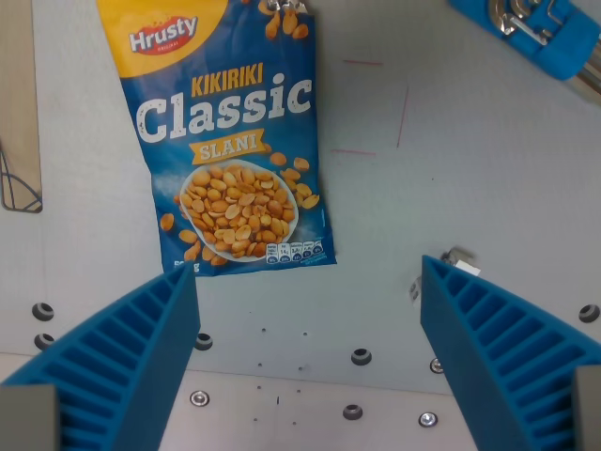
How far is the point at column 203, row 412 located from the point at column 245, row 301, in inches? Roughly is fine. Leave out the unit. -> 5
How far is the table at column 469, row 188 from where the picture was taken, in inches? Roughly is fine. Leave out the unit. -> 17
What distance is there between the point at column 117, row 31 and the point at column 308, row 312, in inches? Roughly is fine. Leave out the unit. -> 10
